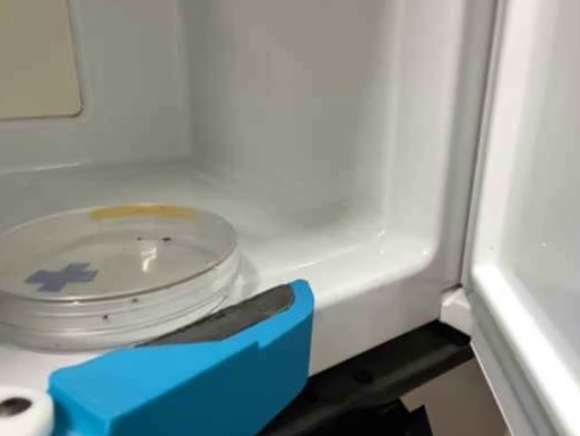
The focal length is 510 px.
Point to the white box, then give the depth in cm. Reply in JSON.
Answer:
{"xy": [293, 90], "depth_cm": 28.7}

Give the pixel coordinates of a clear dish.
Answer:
(128, 317)

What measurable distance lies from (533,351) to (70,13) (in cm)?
34.2

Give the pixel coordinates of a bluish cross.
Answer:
(60,279)

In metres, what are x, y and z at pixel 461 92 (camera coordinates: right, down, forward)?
(0.066, -0.048, 0.196)

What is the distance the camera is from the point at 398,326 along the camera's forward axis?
0.720ft

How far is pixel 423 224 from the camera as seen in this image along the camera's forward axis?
22.1cm

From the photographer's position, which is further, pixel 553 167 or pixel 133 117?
pixel 133 117

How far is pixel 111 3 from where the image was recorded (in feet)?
1.171

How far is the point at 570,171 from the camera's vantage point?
152mm

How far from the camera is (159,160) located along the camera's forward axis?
0.398 m

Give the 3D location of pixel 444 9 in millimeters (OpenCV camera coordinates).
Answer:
(59, -79, 193)

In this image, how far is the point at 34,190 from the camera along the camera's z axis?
324 mm

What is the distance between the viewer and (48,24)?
340mm

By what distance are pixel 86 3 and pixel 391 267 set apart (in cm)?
27.7

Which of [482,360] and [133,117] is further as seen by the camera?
[133,117]

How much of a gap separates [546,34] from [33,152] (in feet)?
1.070

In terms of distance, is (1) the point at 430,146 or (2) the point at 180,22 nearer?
(1) the point at 430,146

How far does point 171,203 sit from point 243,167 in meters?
0.059

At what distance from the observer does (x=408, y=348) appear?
224mm
